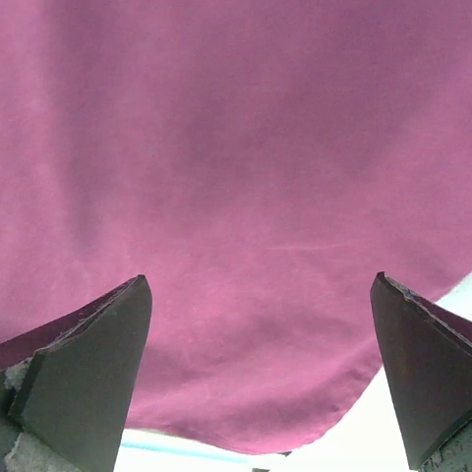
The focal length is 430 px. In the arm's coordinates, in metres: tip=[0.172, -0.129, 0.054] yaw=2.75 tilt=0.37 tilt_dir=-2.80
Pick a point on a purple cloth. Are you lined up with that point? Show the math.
Purple cloth: at (253, 149)
Going straight down, the gripper lands at: (230, 212)
Offset right in the picture: about 0.011 m
Offset up in the picture: about 0.029 m
Picture right, in the arm's axes = (cos(yaw), sin(yaw)) = (cos(2.75), sin(2.75)) = (-0.924, 0.382)
Picture up, in the arm's axes = (-sin(yaw), cos(yaw)) = (-0.382, -0.924)
Move = offset right * picture right + offset up * picture up = 0.011 * (-0.924, 0.382) + 0.029 * (-0.382, -0.924) = (-0.021, -0.023) m
Target = tip + move = (0.172, -0.129) + (-0.021, -0.023) = (0.151, -0.152) m
Distance to move = sqrt((-0.021)^2 + (-0.023)^2) = 0.031 m
Lined up (within 0.02 m)? 0.031 >= 0.02, so no
